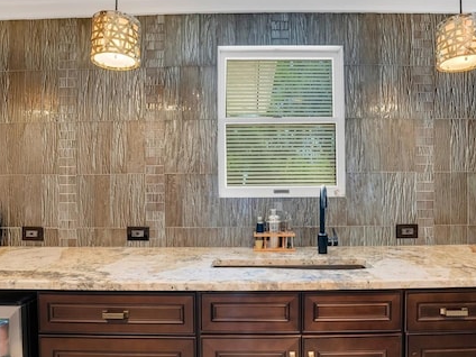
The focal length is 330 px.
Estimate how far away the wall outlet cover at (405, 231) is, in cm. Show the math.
Endpoints: (395, 231), (418, 231)
Real size ≈ 14.6 cm
Apparent size = 418 - 395 = 23 px
Distance = focal length · real size / apparent size = 330 · 14.6 / 23 = 209.5 cm
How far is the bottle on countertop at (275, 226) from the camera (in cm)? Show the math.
Endpoints: (274, 208), (274, 248)
Real size ≈ 24.7 cm
Apparent size = 248 - 208 = 40 px
Distance = focal length · real size / apparent size = 330 · 24.7 / 40 = 203.8 cm
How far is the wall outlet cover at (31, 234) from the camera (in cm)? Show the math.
Endpoints: (21, 233), (44, 233)
Real size ≈ 14.7 cm
Apparent size = 44 - 21 = 23 px
Distance = focal length · real size / apparent size = 330 · 14.7 / 23 = 210.9 cm
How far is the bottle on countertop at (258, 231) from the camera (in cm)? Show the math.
Endpoints: (261, 215), (258, 249)
Real size ≈ 20.8 cm
Apparent size = √((261 - 258)² + (249 - 215)²) = 34 px
Distance = focal length · real size / apparent size = 330 · 20.8 / 34 = 201.9 cm
